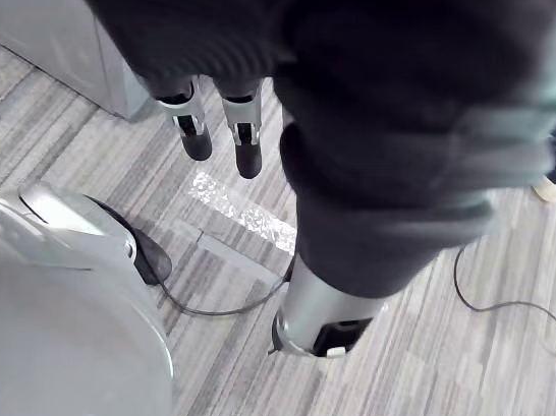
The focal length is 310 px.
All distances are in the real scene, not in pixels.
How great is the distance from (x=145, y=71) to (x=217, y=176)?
0.58m

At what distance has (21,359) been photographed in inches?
6.15

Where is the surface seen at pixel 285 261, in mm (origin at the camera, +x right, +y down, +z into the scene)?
(17, 120, 678)

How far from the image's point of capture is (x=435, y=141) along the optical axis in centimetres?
4.5

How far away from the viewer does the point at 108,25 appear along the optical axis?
65mm

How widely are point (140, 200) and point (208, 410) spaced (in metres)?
0.41

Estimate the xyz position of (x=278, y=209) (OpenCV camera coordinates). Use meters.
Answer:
(0.002, 0.003, 0.691)

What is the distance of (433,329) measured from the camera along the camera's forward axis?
0.81m

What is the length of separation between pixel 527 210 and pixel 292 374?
0.98 meters

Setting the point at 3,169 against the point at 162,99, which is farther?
the point at 3,169

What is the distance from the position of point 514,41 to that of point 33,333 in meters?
0.23

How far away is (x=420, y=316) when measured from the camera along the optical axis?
796 millimetres

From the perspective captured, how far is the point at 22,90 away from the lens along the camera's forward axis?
0.55 m

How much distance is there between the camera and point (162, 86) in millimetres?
107

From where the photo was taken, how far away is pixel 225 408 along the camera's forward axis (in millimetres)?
587

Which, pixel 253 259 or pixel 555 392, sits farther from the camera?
pixel 555 392

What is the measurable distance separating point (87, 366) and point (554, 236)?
1419 mm

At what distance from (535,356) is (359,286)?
4.137ft

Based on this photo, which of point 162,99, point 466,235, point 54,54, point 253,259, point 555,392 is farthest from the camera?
point 555,392

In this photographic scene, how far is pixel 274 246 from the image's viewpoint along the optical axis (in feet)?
2.21

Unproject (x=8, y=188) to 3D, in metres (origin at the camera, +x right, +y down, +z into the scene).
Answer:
(-0.442, -0.031, 0.521)

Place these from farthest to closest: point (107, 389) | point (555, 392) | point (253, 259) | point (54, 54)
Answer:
1. point (555, 392)
2. point (253, 259)
3. point (54, 54)
4. point (107, 389)

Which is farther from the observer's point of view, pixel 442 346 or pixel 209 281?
pixel 442 346
